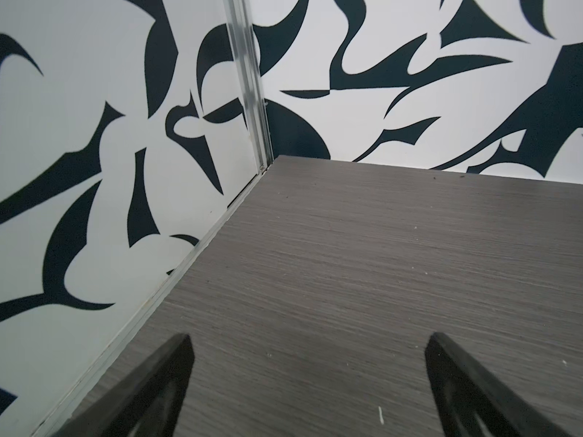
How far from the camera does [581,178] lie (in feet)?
1.248

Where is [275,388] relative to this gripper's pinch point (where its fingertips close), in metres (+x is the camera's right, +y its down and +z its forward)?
(-0.018, 0.087, 0.118)

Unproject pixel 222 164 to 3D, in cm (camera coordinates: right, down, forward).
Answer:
(-12.8, -9.6, 46.7)

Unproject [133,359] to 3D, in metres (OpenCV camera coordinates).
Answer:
(-0.151, 0.126, 0.250)

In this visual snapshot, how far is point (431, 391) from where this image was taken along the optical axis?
0.196 metres

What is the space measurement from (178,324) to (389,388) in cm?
21.3

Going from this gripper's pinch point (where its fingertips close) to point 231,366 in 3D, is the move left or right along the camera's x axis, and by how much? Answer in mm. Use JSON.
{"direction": "left", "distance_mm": 59}

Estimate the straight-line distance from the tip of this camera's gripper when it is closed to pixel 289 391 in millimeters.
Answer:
145

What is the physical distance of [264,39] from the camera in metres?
0.440

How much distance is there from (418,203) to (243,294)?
0.283 meters

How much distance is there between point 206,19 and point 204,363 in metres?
0.441

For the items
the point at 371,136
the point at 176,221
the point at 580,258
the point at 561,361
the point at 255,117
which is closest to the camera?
the point at 561,361

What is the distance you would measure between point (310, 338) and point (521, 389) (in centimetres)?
17.3

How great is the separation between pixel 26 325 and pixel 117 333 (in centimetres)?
9.7

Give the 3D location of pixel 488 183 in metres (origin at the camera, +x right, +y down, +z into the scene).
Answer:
(0.326, -0.054, 0.382)

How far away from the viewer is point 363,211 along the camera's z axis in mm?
370

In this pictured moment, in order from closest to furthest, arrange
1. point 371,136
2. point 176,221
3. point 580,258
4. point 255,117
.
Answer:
1. point 580,258
2. point 176,221
3. point 371,136
4. point 255,117

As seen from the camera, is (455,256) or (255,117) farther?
(255,117)

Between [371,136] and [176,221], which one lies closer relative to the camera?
[176,221]

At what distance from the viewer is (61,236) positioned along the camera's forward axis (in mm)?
260

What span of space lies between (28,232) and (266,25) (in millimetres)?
427

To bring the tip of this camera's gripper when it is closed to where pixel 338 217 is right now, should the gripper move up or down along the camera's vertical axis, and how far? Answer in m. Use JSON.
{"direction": "up", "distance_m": 0.050}

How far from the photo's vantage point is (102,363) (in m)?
0.290

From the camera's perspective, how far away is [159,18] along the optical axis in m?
0.310

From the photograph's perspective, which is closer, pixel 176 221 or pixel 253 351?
pixel 253 351

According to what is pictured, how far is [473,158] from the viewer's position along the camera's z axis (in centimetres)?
42.4

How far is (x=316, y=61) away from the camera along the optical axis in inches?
16.91
